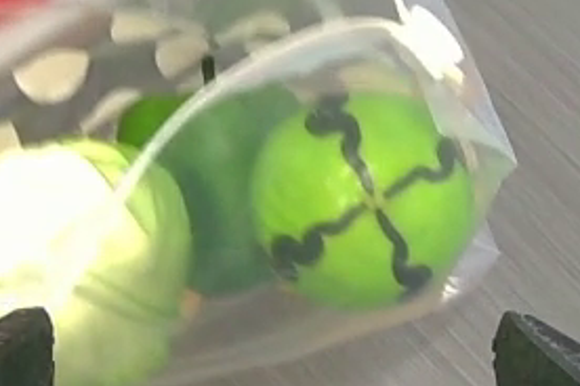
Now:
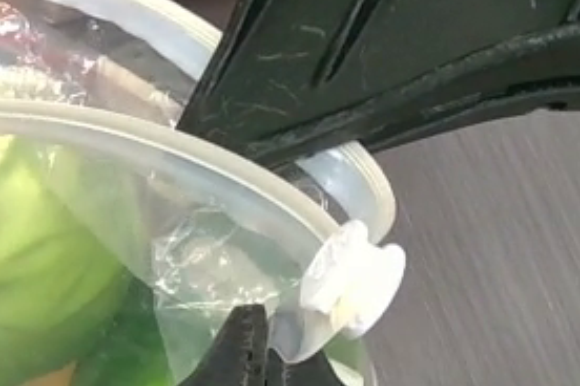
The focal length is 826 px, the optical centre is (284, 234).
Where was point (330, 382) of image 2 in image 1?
on the gripper
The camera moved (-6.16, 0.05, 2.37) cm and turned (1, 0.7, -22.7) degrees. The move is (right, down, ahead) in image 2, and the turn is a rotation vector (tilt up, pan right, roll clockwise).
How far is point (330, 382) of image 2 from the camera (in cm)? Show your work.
Same point in image 1: it moves with the camera, so can't triangulate
Depth by eye ≈ 10.5 cm
